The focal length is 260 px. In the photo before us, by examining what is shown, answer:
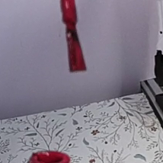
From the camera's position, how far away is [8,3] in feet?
2.165

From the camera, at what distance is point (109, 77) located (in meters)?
0.743

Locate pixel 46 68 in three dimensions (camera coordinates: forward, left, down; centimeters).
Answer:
(72.9, 9.8, -3.8)

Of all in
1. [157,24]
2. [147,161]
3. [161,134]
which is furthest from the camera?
[157,24]

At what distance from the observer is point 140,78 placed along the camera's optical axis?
2.454ft

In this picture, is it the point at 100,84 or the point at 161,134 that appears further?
the point at 100,84

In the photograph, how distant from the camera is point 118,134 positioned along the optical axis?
0.543 metres

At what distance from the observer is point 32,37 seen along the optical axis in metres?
0.696

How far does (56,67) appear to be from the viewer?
728mm

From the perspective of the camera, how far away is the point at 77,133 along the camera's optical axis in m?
0.580

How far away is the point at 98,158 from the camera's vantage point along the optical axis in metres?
0.482

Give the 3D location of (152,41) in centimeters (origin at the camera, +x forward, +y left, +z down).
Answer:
(71.0, -20.2, -11.1)

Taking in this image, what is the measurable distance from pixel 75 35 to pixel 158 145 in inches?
18.06

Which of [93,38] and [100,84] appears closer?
[93,38]

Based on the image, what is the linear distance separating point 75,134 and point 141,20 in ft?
1.165

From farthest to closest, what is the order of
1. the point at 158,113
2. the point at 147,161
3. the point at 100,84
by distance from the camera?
the point at 100,84, the point at 158,113, the point at 147,161

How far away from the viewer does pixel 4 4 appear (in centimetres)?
66.0

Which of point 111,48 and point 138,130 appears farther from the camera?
point 111,48

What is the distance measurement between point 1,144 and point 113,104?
297 millimetres

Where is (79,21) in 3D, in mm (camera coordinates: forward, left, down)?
(684, 4, -159)

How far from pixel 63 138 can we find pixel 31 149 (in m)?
0.076

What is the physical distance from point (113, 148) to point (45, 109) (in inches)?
12.90

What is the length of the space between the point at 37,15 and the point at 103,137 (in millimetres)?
362
